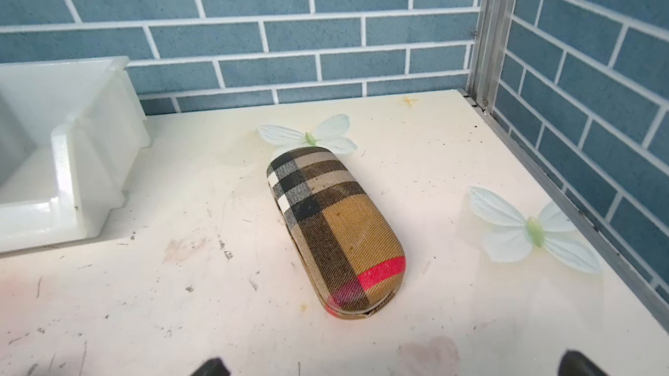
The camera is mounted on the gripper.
- Does the back white container at (x=23, y=140) lie closer than 30 cm to the tips of the claw? Write 1 for yes and 0 for no.
= 0
- Does aligning the hand with the plaid case at (x=345, y=239) involve moving right? Write 1 for yes and 0 for no.
= 0
- how far is the plaid case at (x=345, y=239) in front of gripper along the direction its pointing
I need it in cm. Round it. Digits only.
= 12
